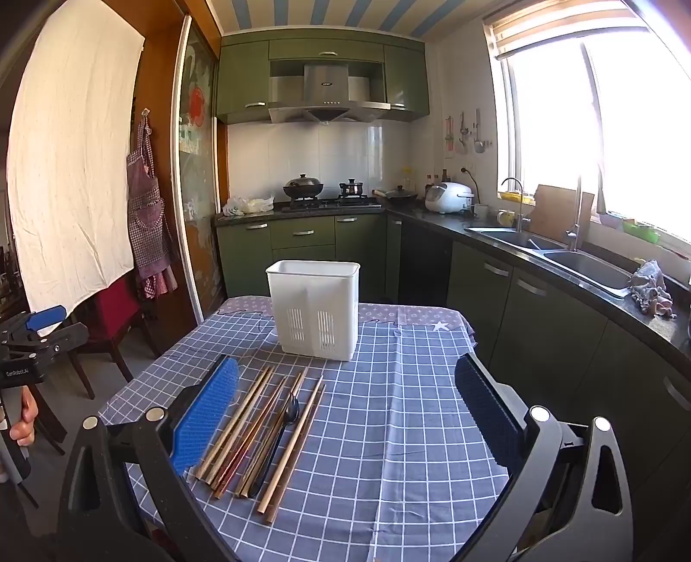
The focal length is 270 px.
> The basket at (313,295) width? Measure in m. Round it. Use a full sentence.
For the basket at (313,295), the width is 0.14 m.
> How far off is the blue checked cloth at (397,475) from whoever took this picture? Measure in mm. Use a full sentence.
Measured from the camera, the blue checked cloth at (397,475) is 236 mm away.
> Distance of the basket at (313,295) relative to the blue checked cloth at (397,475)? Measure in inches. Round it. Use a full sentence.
The real-world distance between the blue checked cloth at (397,475) and the basket at (313,295) is approximately 11 in.
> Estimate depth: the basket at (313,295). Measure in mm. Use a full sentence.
The depth of the basket at (313,295) is 398 mm.
